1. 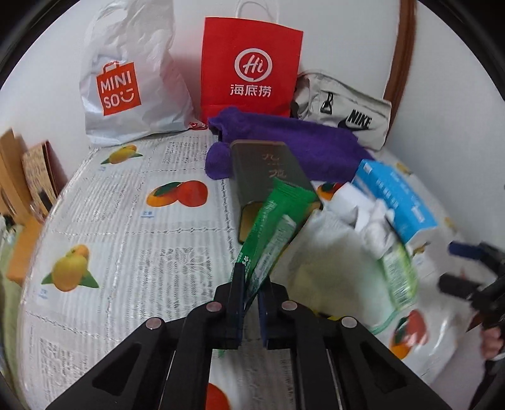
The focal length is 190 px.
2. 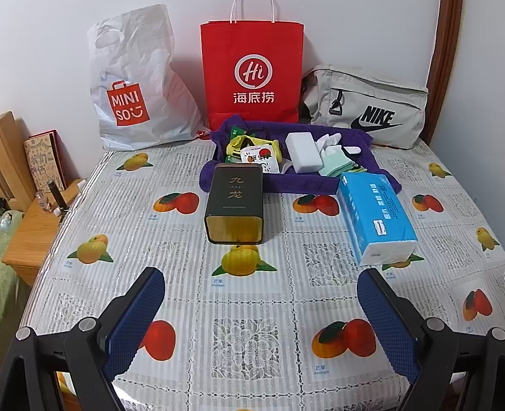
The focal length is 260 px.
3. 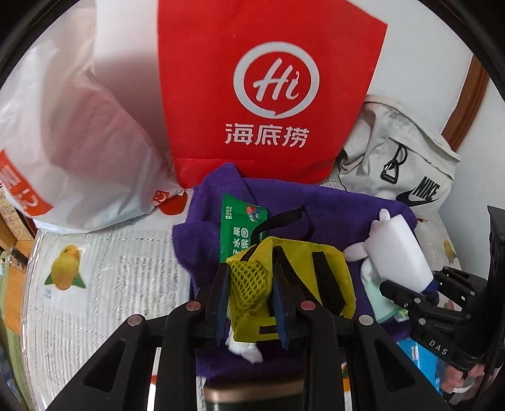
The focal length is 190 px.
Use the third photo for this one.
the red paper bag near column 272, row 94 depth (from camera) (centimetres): 16.3
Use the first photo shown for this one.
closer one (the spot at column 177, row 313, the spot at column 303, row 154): spot at column 177, row 313
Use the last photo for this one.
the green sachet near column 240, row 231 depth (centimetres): 20.0
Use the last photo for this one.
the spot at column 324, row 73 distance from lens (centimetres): 14.2
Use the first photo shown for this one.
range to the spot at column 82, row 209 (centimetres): 20.3
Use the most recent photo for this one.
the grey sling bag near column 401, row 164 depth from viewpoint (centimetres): 22.5
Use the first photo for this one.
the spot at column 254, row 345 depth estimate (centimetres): 13.4
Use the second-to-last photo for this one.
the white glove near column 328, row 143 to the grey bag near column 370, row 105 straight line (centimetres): 16.4
